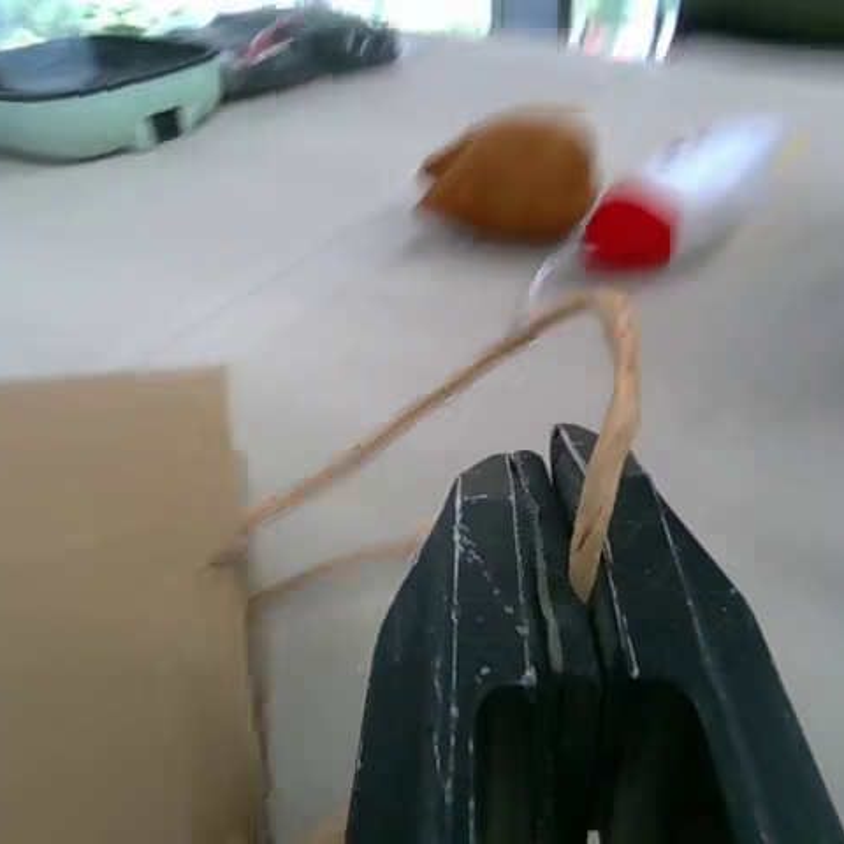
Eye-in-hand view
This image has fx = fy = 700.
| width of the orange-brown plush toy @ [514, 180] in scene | 0.08 m |
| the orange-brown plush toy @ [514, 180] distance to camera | 0.32 m |
